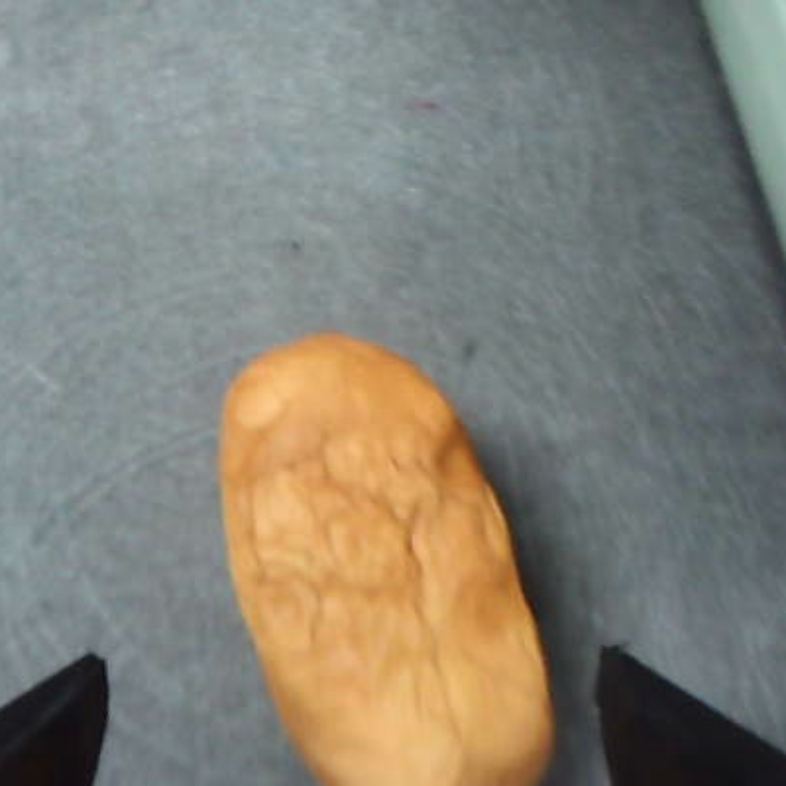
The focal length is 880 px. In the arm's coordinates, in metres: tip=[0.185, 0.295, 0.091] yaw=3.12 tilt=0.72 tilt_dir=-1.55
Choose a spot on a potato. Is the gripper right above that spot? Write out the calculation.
Potato: pixel (386, 578)
Where the gripper would land: (360, 698)
Gap right in the image ≈ 0.005 m
Gap up in the image ≈ 0.020 m
Image right, in the arm's axes = (cos(yaw), sin(yaw)) = (cos(3.12), sin(3.12)) = (-1.000, 0.022)
Image up, in the arm's axes = (-sin(yaw), cos(yaw)) = (-0.022, -1.000)
Move = gap right × image right + gap up × image up = 0.005 × (-1.000, 0.022) + 0.020 × (-0.022, -1.000) = (-0.005, -0.020) m
Goal = tip + move = (0.185, 0.295) + (-0.005, -0.020) = (0.180, 0.275) m
Length of the move = √((-0.005)² + (-0.020)²) = 0.021 m
Lined up (within 0.02 m)? 0.021 ≥ 0.02, so no
